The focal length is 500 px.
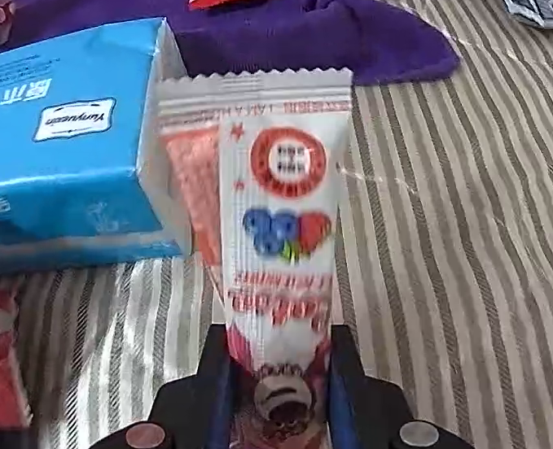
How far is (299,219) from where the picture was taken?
0.308 feet

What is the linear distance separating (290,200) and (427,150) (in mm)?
127

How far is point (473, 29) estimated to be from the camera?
248 millimetres

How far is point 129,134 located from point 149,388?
0.083 m

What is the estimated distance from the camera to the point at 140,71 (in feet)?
0.538

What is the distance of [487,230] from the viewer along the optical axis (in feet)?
0.581

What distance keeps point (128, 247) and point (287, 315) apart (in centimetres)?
9.3

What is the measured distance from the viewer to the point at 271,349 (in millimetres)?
105

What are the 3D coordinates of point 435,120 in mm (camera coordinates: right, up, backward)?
(70, 46, -211)

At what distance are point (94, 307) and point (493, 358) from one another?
143 mm

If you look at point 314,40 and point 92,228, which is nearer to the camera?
point 92,228

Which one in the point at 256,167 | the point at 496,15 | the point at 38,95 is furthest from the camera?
the point at 496,15

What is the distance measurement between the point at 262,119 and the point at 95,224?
9.2 centimetres

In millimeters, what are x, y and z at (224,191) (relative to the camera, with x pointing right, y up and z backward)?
(-10, 6, -95)

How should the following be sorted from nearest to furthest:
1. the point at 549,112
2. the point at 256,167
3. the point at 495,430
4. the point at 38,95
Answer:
1. the point at 256,167
2. the point at 495,430
3. the point at 38,95
4. the point at 549,112

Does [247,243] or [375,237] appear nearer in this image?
[247,243]

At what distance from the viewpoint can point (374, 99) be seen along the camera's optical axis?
0.733ft

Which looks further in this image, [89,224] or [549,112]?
[549,112]

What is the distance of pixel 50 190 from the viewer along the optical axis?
0.474 ft

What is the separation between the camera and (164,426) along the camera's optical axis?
0.263ft

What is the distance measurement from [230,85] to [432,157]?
12.9cm

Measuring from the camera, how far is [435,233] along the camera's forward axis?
0.588ft

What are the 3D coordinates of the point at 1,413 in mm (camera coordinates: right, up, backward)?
(-87, -61, -134)
